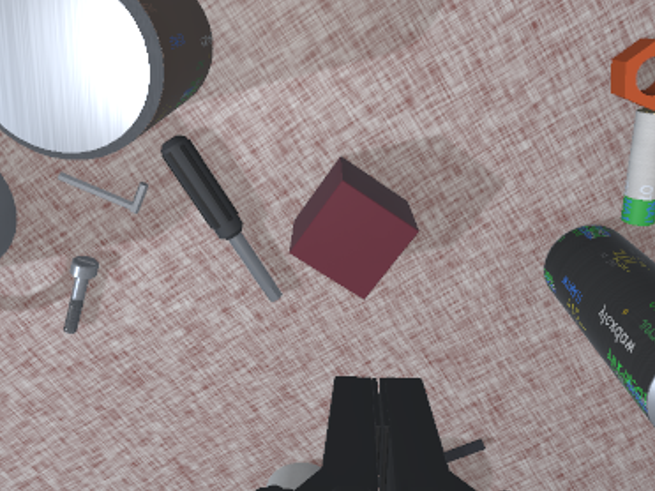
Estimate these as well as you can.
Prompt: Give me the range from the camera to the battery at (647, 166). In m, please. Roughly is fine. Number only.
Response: 0.32

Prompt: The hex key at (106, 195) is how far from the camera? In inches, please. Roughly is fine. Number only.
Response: 14

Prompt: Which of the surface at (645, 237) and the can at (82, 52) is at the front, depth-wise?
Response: can at (82, 52)

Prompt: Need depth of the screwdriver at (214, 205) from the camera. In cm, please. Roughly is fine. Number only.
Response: 33

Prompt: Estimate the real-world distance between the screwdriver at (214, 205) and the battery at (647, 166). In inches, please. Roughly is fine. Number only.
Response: 10

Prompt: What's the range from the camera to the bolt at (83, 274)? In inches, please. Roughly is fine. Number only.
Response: 14

